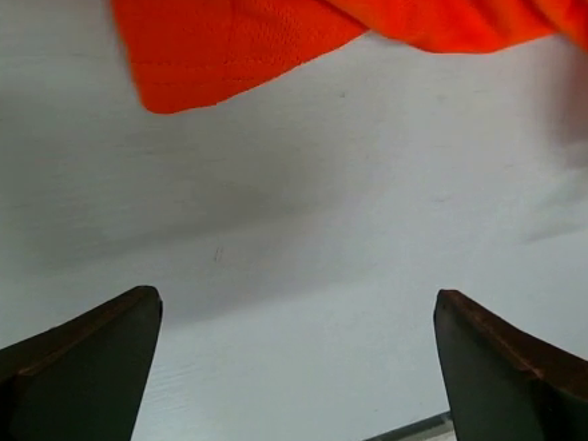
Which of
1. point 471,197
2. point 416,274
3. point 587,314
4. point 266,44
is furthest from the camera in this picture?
point 587,314

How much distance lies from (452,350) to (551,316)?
25.6 centimetres

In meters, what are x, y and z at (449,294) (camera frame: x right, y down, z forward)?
(0.041, 0.019, 0.135)

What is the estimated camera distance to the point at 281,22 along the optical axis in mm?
153

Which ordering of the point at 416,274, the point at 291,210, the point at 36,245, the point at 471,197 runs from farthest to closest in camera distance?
1. the point at 416,274
2. the point at 471,197
3. the point at 291,210
4. the point at 36,245

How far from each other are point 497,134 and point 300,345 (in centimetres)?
13.7

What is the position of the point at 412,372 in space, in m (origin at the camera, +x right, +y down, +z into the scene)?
(0.074, 0.095, 0.322)

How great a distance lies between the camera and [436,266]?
26.2 centimetres

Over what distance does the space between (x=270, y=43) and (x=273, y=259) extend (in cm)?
9.3

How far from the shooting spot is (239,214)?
0.652 ft

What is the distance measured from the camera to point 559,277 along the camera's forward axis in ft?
1.030

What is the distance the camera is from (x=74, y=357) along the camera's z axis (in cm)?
10.1

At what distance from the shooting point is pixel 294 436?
32.1cm

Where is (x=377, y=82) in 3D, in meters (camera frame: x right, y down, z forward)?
(0.029, -0.048, 0.184)

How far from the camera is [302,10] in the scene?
0.153m

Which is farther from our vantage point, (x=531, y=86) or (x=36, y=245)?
(x=531, y=86)

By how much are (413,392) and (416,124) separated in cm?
20.7

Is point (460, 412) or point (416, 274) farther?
point (416, 274)

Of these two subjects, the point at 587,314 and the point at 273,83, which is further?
the point at 587,314

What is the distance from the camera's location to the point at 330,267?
235 mm

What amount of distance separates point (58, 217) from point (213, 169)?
53mm

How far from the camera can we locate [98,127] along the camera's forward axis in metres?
0.160
